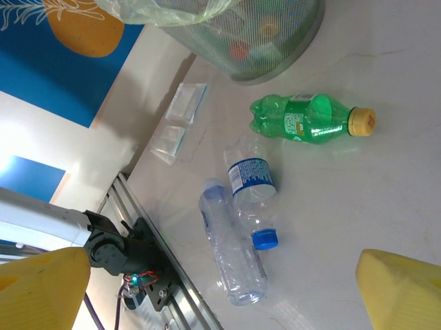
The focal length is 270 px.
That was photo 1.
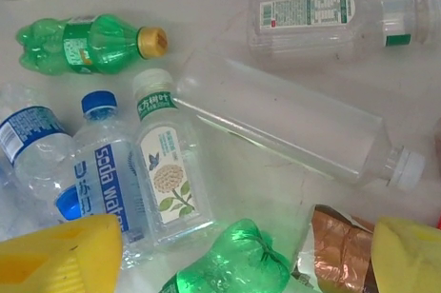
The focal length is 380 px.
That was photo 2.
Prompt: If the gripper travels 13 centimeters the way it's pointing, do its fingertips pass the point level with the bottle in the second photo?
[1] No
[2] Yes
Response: [1]

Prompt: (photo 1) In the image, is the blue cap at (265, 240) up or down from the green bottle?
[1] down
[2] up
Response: [1]

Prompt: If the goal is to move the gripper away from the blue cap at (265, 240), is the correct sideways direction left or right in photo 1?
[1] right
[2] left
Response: [2]

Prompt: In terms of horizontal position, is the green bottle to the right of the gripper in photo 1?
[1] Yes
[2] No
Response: [1]

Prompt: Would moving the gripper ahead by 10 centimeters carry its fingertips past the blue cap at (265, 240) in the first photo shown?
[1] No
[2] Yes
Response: [1]

